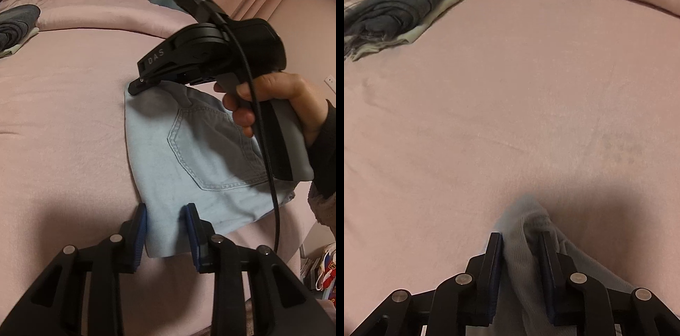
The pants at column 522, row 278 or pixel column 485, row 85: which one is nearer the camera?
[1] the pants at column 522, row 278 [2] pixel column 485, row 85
1
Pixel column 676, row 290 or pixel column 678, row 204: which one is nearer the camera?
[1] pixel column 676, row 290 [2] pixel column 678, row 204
1
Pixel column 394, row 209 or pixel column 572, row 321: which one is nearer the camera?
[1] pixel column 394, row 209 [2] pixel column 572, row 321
2
